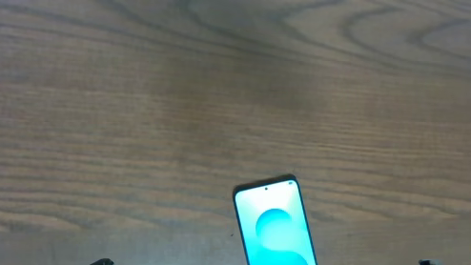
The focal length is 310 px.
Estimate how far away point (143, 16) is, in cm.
33.9
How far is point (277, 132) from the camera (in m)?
0.361
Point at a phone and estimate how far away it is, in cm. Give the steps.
Position in the image: (269, 206)
Edges: (247, 261), (311, 246)
Apparent size = √((311 - 247)² + (261 - 246)²) = 66 px
Physical size ≈ 7.2 cm
Depth = focal length × physical size / apparent size = 310 × 7.2 / 66 = 33.8 cm
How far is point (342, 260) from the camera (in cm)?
36.1
